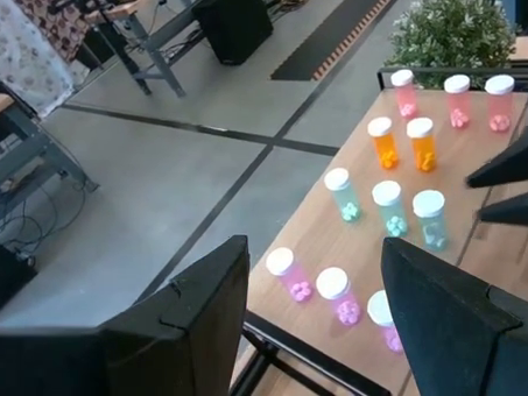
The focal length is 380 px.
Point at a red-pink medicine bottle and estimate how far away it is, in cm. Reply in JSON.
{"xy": [499, 85], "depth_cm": 40.3}
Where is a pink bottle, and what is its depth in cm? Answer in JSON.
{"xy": [333, 284], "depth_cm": 30.9}
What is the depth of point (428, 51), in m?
0.577
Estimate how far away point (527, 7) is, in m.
1.824
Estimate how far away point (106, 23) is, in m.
3.488
